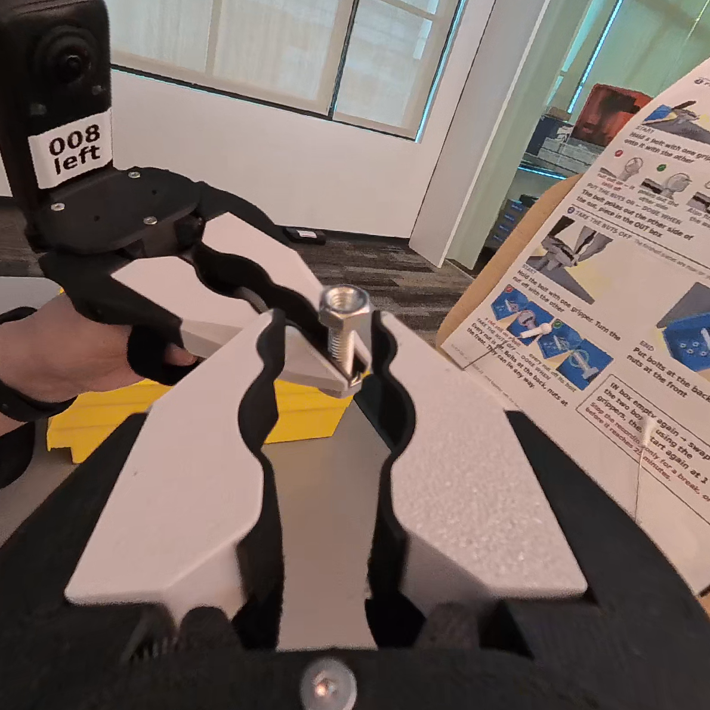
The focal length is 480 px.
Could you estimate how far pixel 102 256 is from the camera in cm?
19.4

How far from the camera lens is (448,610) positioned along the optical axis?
61mm

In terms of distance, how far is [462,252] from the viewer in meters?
3.83

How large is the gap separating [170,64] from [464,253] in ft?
7.80

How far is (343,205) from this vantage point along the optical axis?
3.42 m

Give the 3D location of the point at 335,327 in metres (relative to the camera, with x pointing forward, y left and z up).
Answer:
(0.160, 0.007, 0.010)

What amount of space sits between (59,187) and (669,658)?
0.26 meters

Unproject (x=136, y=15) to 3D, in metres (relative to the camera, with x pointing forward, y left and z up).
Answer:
(2.312, 1.084, 1.680)

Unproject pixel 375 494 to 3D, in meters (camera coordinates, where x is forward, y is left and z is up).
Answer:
(0.506, -0.020, -0.145)

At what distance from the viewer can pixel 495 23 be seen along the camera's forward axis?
10.165 feet

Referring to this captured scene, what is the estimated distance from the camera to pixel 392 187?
352.6cm

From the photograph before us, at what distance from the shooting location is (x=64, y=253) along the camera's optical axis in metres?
0.19

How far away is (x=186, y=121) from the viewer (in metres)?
2.62

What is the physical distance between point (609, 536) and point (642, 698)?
0.85 inches

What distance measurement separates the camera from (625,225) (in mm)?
417
